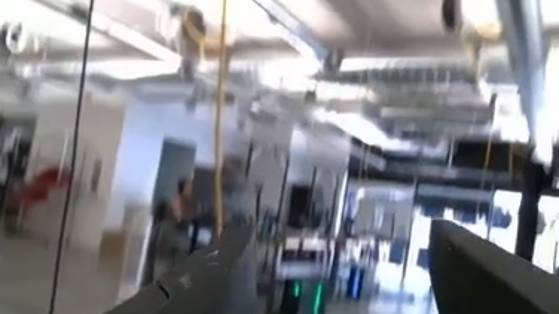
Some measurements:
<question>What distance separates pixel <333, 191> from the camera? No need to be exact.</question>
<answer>About 5.4m.</answer>
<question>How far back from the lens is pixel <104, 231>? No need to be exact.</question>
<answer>Looks like 5.4m.</answer>
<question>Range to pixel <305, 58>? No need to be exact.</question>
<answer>I'd say 5.1m.</answer>
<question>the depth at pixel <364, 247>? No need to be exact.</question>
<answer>5.3m from the camera.</answer>
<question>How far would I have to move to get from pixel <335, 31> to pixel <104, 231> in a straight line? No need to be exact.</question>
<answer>3.3m or so.</answer>
